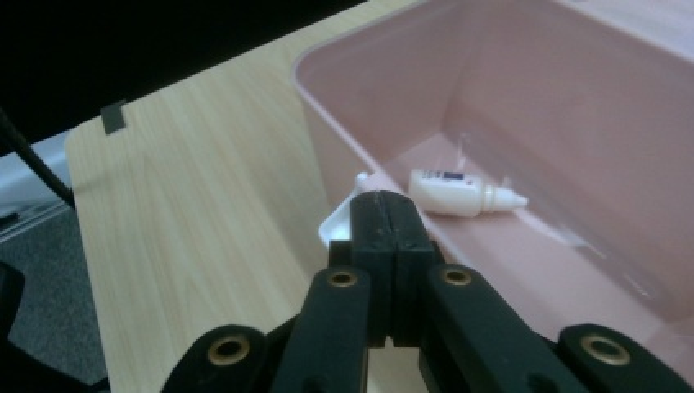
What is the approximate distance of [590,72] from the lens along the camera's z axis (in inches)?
8.01

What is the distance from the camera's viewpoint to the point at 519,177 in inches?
11.10

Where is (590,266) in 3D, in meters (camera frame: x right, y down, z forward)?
(0.166, 0.047, 0.241)

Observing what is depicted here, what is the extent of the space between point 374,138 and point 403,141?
0.04 meters

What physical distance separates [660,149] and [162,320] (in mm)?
327

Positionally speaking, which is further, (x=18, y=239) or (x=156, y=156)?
(x=18, y=239)

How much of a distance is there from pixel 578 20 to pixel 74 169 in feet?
1.40

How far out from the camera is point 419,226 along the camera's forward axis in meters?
0.08

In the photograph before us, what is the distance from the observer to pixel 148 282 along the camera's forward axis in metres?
0.27

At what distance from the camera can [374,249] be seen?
7.5 cm

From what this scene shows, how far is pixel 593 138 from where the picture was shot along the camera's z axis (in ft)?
0.73

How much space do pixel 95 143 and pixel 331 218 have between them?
0.33m

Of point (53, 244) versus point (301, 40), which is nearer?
point (301, 40)

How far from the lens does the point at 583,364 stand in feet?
0.17

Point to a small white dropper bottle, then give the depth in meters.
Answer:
(464, 195), 0.253 meters

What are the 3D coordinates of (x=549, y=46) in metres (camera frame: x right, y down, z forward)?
(0.124, -0.092, 0.217)

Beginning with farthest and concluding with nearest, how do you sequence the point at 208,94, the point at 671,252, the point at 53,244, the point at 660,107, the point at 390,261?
the point at 53,244
the point at 208,94
the point at 671,252
the point at 660,107
the point at 390,261

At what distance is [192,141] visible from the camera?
0.35m
